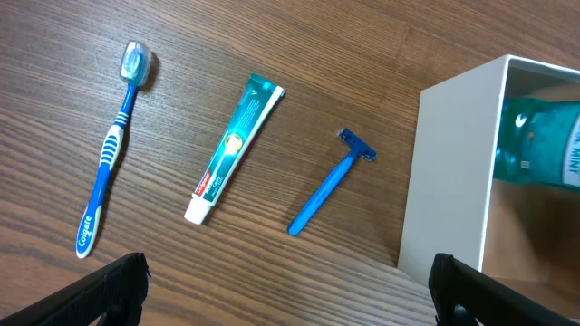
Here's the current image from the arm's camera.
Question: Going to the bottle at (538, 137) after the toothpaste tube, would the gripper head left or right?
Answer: Right.

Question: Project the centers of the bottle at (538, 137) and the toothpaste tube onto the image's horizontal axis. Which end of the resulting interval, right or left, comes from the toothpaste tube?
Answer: Left.

